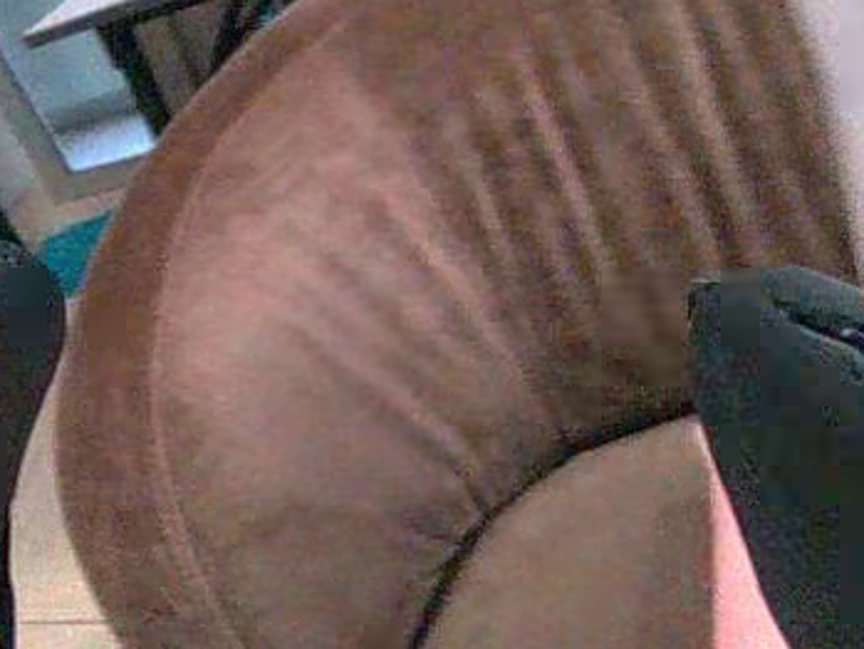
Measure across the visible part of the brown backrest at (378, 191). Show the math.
Actual span ≈ 36.6 cm
Edge pixels: (251, 48), (600, 440)
Span in the image = √((600 − 251)² + (440 − 48)²) = 525 px
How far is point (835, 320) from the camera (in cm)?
8.2
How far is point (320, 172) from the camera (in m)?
0.641
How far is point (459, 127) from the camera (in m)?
0.652
